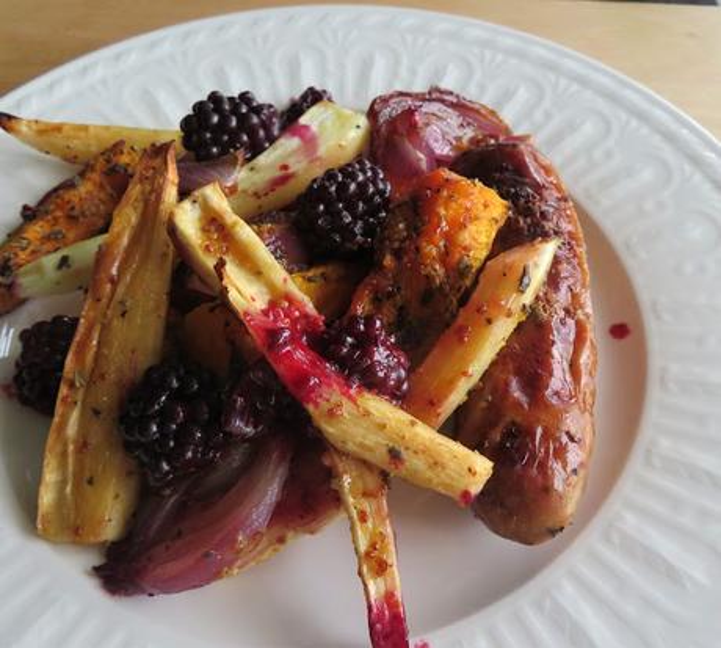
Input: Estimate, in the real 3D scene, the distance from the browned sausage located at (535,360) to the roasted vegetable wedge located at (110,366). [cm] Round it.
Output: ~10cm
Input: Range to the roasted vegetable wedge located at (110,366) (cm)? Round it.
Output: ~30cm
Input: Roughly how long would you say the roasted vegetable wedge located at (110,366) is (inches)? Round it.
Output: ~4in
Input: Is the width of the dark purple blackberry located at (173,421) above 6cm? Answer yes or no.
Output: no
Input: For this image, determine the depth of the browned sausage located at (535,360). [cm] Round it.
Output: ~30cm
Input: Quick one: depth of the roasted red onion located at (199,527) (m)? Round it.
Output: ~0.29m
